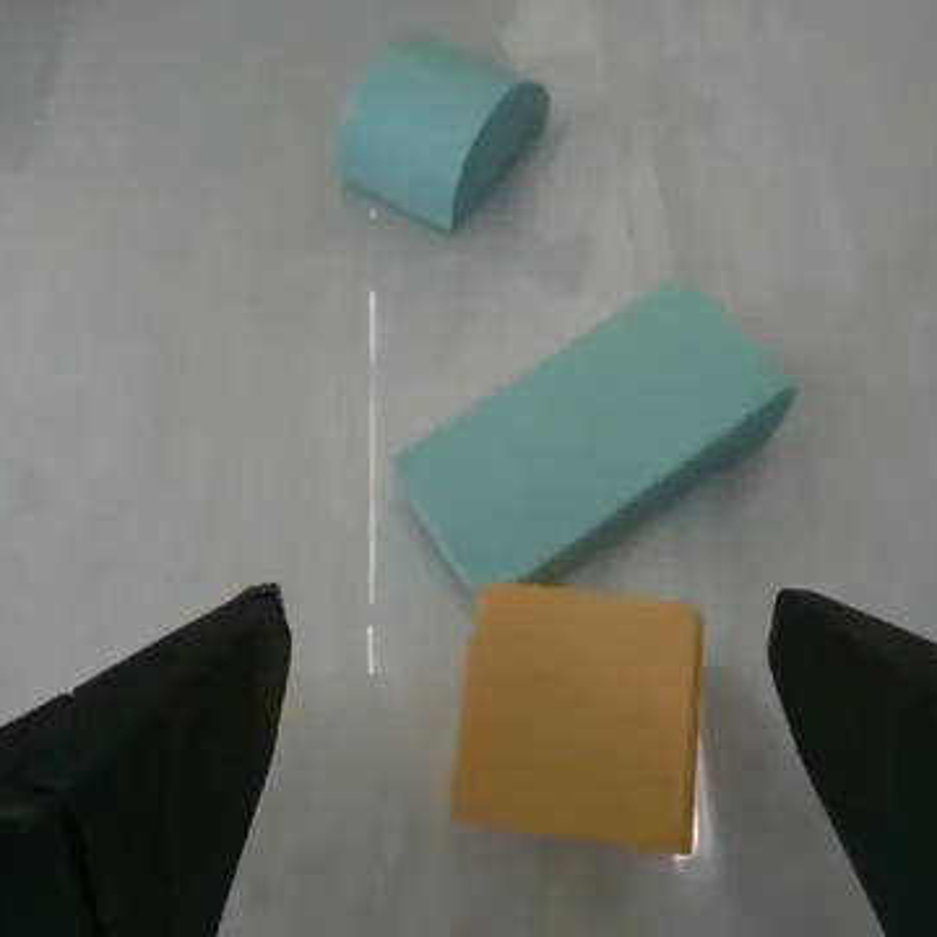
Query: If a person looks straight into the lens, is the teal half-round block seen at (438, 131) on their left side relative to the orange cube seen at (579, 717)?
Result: no
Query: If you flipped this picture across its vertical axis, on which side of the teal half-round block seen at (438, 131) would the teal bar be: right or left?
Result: left
